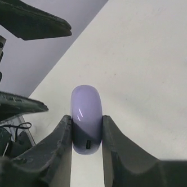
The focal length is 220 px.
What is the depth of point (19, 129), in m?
0.668
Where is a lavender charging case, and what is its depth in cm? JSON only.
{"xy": [86, 110], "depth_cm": 13.7}
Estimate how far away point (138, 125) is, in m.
0.409
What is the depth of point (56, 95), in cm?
64.8
